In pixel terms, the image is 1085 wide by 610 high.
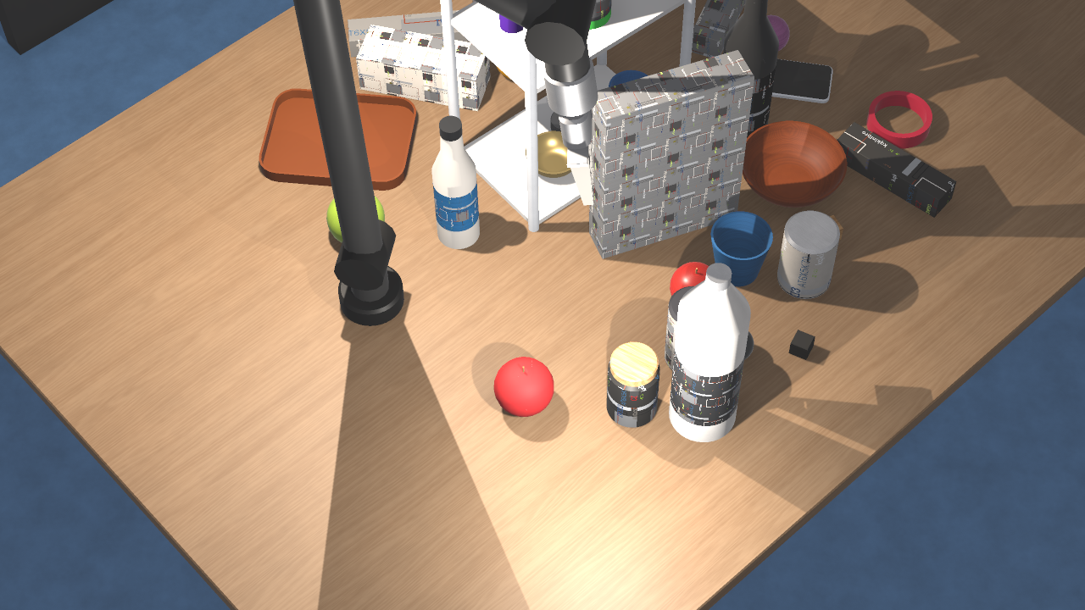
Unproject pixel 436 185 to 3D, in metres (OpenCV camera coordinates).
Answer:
(-0.144, -0.162, 2.428)

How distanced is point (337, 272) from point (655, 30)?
0.710m

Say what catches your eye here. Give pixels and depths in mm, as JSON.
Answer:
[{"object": "bowl", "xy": [793, 163], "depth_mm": 2603}, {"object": "bottle", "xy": [709, 357], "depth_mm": 2175}]

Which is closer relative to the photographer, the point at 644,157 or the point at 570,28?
the point at 570,28

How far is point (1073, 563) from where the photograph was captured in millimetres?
2988

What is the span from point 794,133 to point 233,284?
833 millimetres

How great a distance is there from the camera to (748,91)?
2.333 meters

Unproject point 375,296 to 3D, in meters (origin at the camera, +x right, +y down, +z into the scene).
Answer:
(-0.226, -0.011, 2.423)

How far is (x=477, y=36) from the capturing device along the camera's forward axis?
7.790 feet

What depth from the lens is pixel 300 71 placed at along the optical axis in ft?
8.938

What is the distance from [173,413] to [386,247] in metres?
0.356

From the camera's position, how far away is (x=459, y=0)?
2809 mm

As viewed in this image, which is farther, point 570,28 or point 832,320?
point 832,320

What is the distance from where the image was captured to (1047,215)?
254.9 cm

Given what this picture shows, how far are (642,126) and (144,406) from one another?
0.754 m

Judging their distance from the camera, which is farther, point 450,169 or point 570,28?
point 450,169

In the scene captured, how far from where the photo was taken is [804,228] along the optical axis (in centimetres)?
240.0

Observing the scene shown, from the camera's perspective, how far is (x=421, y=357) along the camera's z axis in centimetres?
241.8
